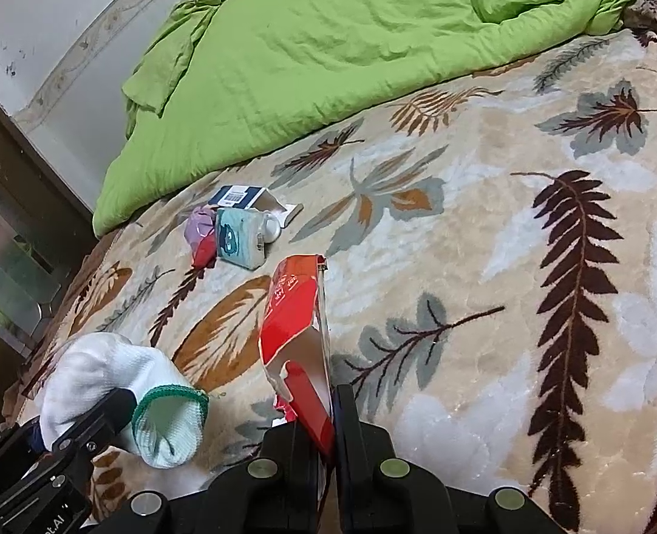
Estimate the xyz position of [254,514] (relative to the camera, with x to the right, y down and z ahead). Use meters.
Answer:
(-0.015, 0.052, 0.065)

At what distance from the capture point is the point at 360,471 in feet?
0.25

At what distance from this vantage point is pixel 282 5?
62.3 cm

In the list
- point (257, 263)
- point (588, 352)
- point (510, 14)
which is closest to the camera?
point (588, 352)

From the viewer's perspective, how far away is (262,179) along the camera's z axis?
0.54m

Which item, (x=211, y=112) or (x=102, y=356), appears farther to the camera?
(x=211, y=112)

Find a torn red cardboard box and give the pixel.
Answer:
(298,327)

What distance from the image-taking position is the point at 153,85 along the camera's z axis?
2.239ft

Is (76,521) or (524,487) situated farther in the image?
(524,487)

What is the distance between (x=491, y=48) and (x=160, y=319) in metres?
0.58

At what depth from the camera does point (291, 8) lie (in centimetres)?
61.2

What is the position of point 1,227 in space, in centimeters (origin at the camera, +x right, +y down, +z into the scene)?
(-100.9, -15.0, 82.1)

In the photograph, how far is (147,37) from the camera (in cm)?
84.7

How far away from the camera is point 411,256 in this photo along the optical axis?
10.09 inches

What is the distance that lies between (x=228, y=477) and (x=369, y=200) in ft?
0.99

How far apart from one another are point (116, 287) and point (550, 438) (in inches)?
23.35

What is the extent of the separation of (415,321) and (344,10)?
62.0cm

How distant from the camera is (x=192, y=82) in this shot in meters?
0.64
